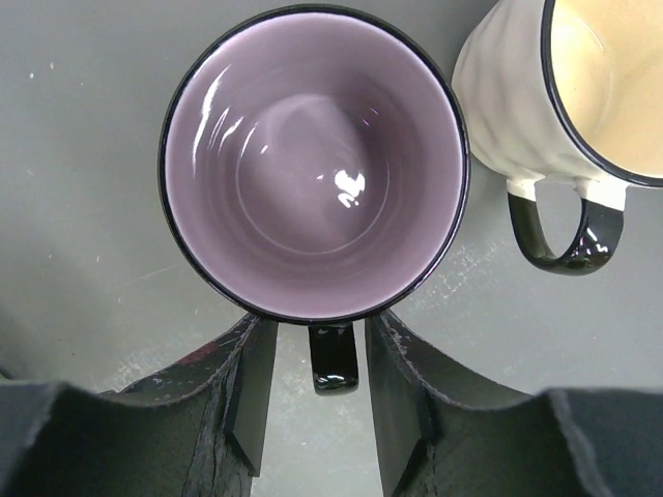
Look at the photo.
- Checking: how far is the spot at (266, 275) from my camera right now? Use a full sentence.
- The camera sees the spot at (266, 275) at a depth of 133 millimetres.
- Taking depth into account, what's the distance between the spot at (630, 153) and the spot at (266, 275)? Use a full sentence.
- The Euclidean distance from the spot at (630, 153) to the spot at (266, 275) measures 153 millimetres.
- Which is farther away in this picture, the spot at (550, 315) or the spot at (238, 380)? Use a full sentence.
- Between the spot at (550, 315) and the spot at (238, 380), the one lying at greater depth is the spot at (550, 315).
- i need the depth for the spot at (476, 383)
Use a full sentence.
- The estimated depth of the spot at (476, 383) from the camera is 77 millimetres.
- Is the distance from the camera to the spot at (162, 23) greater than the distance to the spot at (641, 292)? Answer yes or no.
- No.
